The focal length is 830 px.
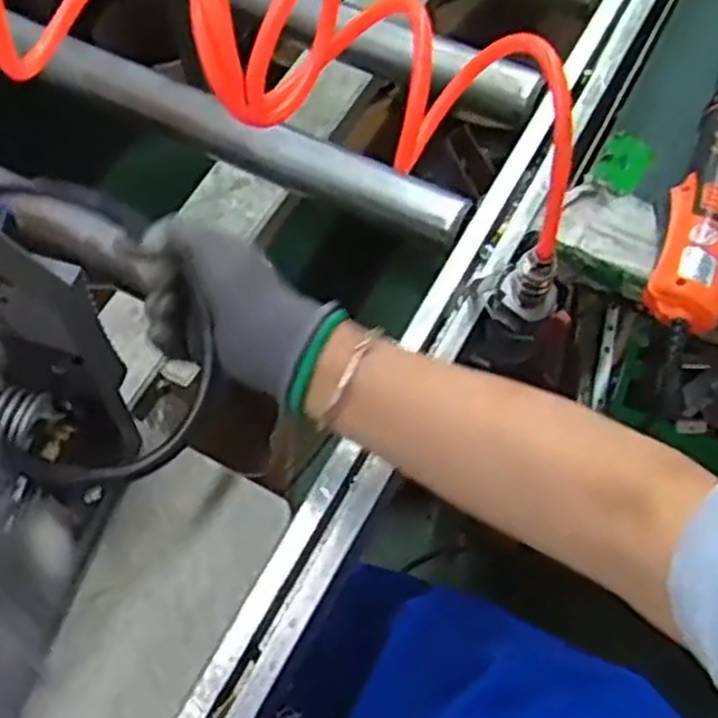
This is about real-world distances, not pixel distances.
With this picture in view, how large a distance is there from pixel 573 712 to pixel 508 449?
0.19m

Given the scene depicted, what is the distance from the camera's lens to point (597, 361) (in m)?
0.99

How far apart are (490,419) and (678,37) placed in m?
0.43

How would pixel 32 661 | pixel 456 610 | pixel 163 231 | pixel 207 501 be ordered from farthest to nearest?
pixel 456 610, pixel 207 501, pixel 163 231, pixel 32 661

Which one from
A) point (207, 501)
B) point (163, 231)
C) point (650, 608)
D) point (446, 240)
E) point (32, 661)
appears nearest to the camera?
point (32, 661)

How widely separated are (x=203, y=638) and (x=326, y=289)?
96.3cm

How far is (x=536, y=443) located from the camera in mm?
402

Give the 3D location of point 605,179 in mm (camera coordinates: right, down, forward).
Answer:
(175, -128, 606)

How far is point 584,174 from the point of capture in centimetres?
61.3

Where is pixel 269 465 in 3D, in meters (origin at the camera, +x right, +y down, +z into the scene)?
(-0.115, 0.136, 1.053)

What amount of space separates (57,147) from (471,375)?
736 mm

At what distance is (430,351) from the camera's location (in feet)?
1.93

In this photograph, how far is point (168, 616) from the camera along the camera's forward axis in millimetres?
492

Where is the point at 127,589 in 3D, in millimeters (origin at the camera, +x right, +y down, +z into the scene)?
(-143, 142, 501)

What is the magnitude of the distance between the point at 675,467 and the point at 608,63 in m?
0.43

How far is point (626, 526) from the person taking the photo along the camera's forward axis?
0.37m

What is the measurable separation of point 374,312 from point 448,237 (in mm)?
768

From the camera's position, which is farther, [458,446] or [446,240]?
[446,240]

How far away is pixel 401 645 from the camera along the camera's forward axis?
0.58 meters

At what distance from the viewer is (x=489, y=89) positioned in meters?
0.70

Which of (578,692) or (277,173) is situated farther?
(277,173)

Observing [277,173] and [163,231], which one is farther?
[277,173]

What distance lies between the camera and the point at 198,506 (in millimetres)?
524
